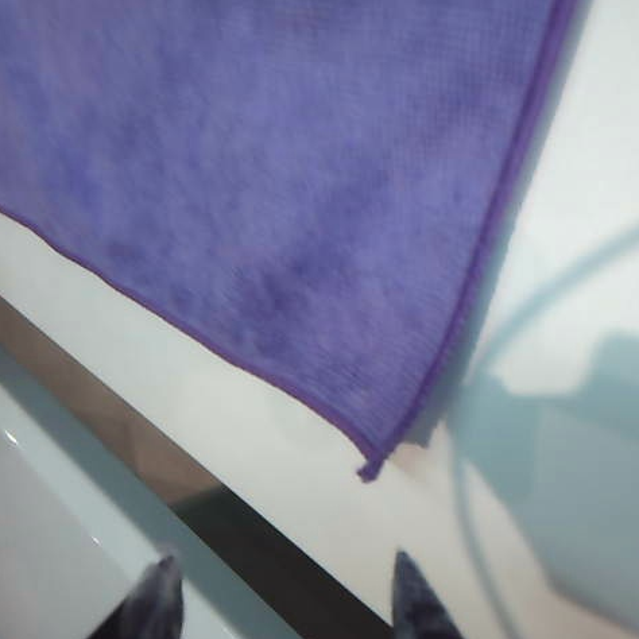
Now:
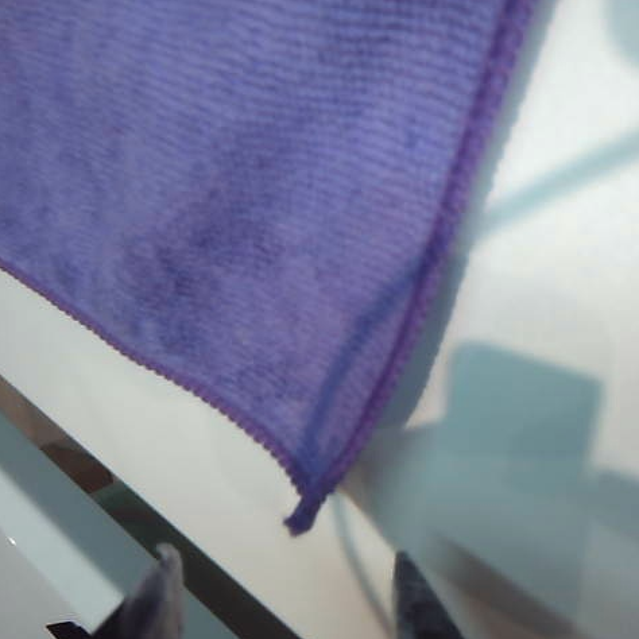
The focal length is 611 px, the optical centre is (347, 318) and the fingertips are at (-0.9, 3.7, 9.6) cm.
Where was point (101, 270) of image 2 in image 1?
[213, 292]
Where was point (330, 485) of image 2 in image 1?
[393, 445]
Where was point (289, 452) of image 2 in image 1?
[357, 429]
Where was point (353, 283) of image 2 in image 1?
[412, 297]
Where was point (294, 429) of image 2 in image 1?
[362, 411]
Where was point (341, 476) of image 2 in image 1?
[401, 437]
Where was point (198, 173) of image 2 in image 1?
[301, 218]
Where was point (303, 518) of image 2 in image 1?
[372, 470]
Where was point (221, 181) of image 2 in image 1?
[317, 224]
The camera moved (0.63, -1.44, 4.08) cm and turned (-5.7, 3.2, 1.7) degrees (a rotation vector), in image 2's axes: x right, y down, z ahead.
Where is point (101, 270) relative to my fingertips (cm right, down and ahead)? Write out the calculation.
Same point in image 1: (213, 292)
Lens distortion: small
With the camera's turn undone = (213, 292) rotated by (5.7, -3.2, -1.7) degrees = (174, 234)
Shift in x = 174 - 101 = 73 px
Pixels from centre = 174 - 347 = -173 px
Depth = (focal length · move right - pixels from centre · move ahead) / shift = (611 · 0.63 - (-173) · 4.08) / 73 = (384.93 - (-705.84)) / 73 = 1090.77 / 73 = 14.9 cm
Right of the camera = (x - centre x) · depth / focal length = (101 - 347) · 14.9 / 611 = -6.0 cm
Down from the camera = (y - centre y) · depth / focal length = (270 - 318) · 14.9 / 611 = -1.2 cm
Offset = (right, down, depth) - fingertips = (-6.0, -1.2, 14.9) - (-0.9, 3.7, 9.6) = (-5.1, -4.9, 5.3) cm
Between the fingers? no
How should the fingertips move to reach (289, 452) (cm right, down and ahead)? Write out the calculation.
Same point in image 1: (357, 429)
Lens distortion: small
With the camera's turn undone = (357, 429) rotated by (5.7, -3.2, -1.7) degrees = (325, 367)
Shift in y = 367 - 452 = -85 px
Pixels from centre = 367 - 318 = 49 px
Depth = (focal length · move down - pixels from centre · move ahead) / shift = (611 · (-1.44) - 49 · 4.08) / (-85) = (-879.84 - 199.92) / (-85) = -1079.76 / (-85) = 12.7 cm
Right of the camera = (x - centre x) · depth / focal length = (289 - 347) · 12.7 / 611 = -1.2 cm
Down from the camera = (y - centre y) · depth / focal length = (452 - 318) · 12.7 / 611 = 2.8 cm
Offset = (right, down, depth) - fingertips = (-1.2, 2.8, 12.7) - (-0.9, 3.7, 9.6) = (-0.3, -0.9, 3.1) cm
Between the fingers? no
